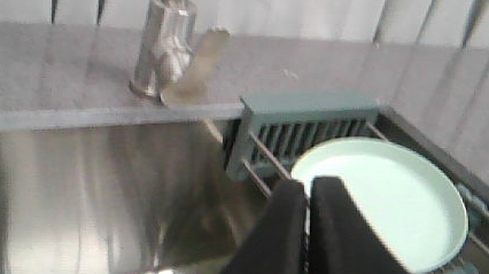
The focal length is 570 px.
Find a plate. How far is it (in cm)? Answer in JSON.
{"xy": [404, 197], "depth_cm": 61.6}
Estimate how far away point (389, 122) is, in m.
0.707
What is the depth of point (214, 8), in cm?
72.7
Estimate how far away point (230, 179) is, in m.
0.618
